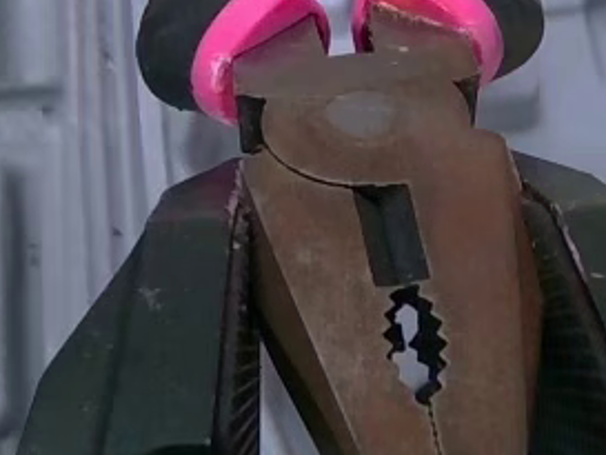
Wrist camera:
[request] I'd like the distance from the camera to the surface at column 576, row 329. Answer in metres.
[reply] 0.068 metres
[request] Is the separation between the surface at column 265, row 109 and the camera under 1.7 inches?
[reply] no
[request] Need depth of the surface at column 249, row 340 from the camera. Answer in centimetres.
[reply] 7.4 centimetres
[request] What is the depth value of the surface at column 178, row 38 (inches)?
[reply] 3.8 inches
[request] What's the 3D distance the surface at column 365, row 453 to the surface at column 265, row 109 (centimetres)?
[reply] 3.6 centimetres
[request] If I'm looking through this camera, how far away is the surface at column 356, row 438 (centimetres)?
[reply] 6.7 centimetres
